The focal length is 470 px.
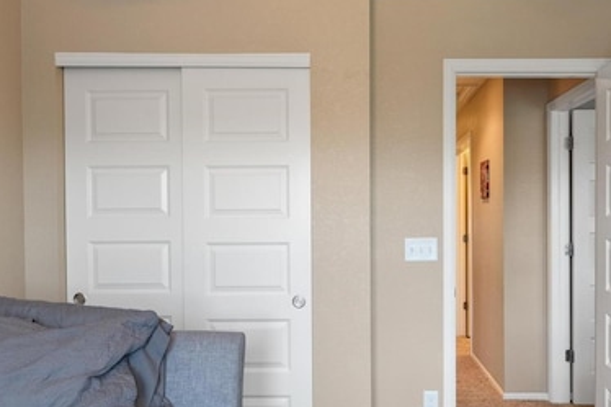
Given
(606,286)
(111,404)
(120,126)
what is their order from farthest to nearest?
(120,126)
(606,286)
(111,404)

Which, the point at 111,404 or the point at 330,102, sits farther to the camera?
the point at 330,102

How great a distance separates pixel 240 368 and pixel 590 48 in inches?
91.9

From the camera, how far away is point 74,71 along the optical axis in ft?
8.25

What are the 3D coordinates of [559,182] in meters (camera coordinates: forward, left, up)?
(3.21, -1.84, 0.15)

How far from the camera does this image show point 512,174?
3398mm

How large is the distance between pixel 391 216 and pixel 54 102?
174 centimetres

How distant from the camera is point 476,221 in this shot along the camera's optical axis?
4210mm

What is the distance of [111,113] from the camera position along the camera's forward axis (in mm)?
2480

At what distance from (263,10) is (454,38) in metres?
0.98

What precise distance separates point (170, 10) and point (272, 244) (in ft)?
4.02

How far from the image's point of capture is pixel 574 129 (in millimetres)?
3212

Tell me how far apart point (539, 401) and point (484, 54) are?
249 cm

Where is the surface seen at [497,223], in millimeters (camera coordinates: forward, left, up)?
(3521, -1515, -156)

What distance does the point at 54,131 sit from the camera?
8.11 ft

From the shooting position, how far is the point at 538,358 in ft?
10.6

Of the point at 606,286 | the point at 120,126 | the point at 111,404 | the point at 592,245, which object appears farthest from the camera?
the point at 592,245

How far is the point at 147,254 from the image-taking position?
2.42 m

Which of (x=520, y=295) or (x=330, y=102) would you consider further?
(x=520, y=295)

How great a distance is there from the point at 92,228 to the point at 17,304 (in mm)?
857

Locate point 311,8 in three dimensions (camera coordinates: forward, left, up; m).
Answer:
(2.33, -0.04, 0.92)

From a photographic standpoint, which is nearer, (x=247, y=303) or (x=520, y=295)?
(x=247, y=303)

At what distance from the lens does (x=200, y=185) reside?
2373 millimetres
